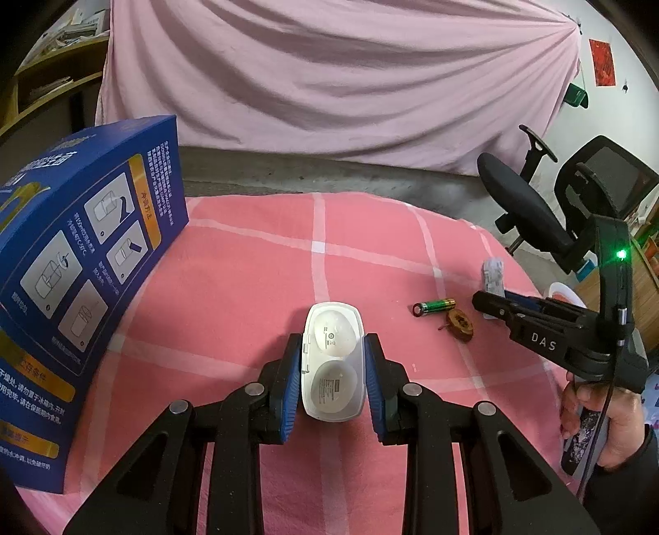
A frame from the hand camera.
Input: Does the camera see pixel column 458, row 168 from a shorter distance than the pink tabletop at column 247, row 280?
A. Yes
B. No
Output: B
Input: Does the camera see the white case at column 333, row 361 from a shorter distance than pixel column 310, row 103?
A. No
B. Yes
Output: B
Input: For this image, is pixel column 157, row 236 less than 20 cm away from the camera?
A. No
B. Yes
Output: B
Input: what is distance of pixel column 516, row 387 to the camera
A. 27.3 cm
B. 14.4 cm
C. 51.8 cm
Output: B
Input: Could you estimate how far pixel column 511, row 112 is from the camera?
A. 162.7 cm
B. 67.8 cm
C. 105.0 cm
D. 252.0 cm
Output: B
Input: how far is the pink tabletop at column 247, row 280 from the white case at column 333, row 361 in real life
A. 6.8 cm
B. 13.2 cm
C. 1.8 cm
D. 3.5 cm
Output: A
